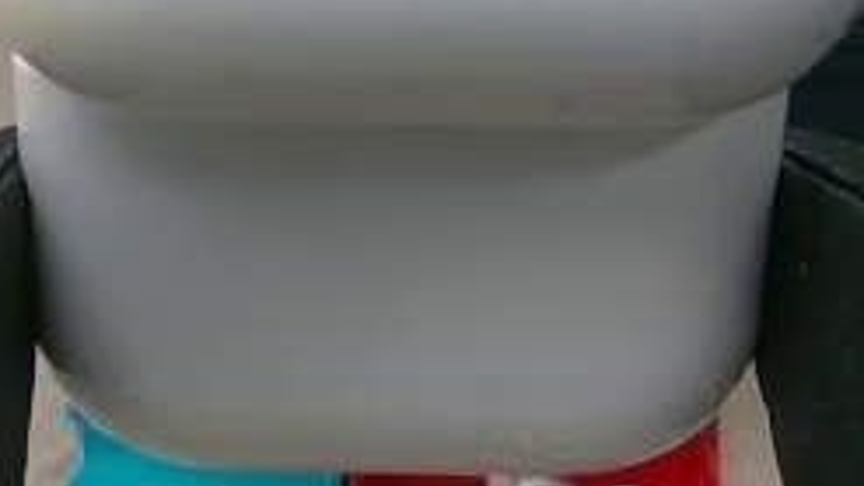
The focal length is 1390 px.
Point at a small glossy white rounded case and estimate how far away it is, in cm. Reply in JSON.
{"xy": [411, 43], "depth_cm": 7.2}
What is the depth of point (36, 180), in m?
0.089
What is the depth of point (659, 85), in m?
0.073
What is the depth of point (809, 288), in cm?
8.5
